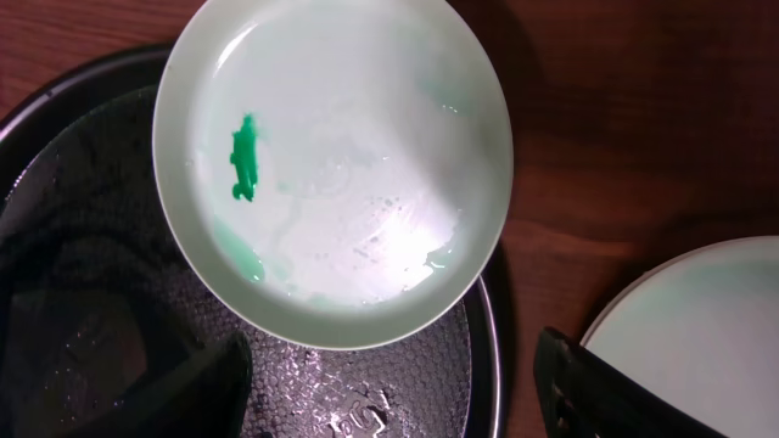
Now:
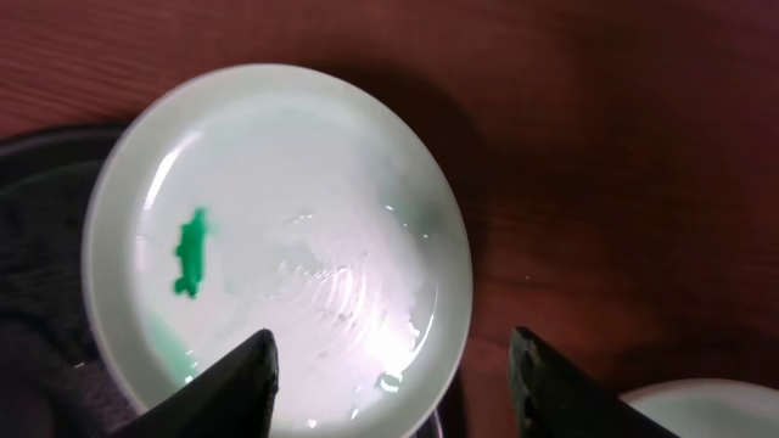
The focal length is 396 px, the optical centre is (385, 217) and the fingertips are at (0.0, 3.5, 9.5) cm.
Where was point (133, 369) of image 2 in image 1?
[208, 271]
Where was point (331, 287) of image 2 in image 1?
[376, 177]
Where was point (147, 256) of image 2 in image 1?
[206, 167]
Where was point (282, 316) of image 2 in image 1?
[333, 209]
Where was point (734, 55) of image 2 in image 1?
out of view
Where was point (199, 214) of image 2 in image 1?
[247, 120]
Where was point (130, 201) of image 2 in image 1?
[185, 116]
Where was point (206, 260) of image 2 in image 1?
[258, 164]
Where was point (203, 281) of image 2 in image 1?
[258, 184]
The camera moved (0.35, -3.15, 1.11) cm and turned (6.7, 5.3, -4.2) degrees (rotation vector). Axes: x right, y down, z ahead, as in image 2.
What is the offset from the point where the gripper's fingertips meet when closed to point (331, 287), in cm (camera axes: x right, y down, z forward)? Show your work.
Match in image 1: (376, 177)
Lens distortion: small
With the camera's turn undone = (376, 177) rotated by (-6.7, -5.3, 4.2) degrees = (341, 221)
Parallax in y = 221 − 287 = -66 px
Pixels from centre = 221 − 217 = 4 px
Depth = (focal length × move down − pixels from centre × move ahead) / parallax = (396 × (-3.15) − 4 × 1.11) / (-66) = (-1247.4 − 4.44) / (-66) = -1251.84 / (-66) = 19.0 cm
Right of the camera = (x − centre x) × depth / focal length = (331 − 385) × 19.0 / 396 = -2.6 cm
Down from the camera = (y − centre y) × depth / focal length = (287 − 217) × 19.0 / 396 = 3.4 cm
From the fingertips = (right, down, depth) − fingertips = (-2.6, 3.4, 19.0) − (0.0, 3.5, 9.5) = (-2.6, -0.1, 9.5) cm
Would the fingertips close on that exact spot? no
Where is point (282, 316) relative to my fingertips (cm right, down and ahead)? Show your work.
Match in image 1: (333, 209)
Lens distortion: small
With the camera's turn undone = (333, 209) rotated by (-6.7, -5.3, 4.2) degrees = (294, 250)
Parallax in y = 250 − 316 = -66 px
Pixels from centre = 250 − 217 = 33 px
Depth = (focal length × move down − pixels from centre × move ahead) / parallax = (396 × (-3.15) − 33 × 1.11) / (-66) = (-1247.4 − 36.63) / (-66) = -1284.03 / (-66) = 19.5 cm
Right of the camera = (x − centre x) × depth / focal length = (282 − 385) × 19.5 / 396 = -5.1 cm
Down from the camera = (y − centre y) × depth / focal length = (316 − 217) × 19.5 / 396 = 4.9 cm
From the fingertips = (right, down, depth) − fingertips = (-5.1, 4.9, 19.5) − (0.0, 3.5, 9.5) = (-5.1, 1.4, 10.0) cm
Would the fingertips close on that exact spot? no
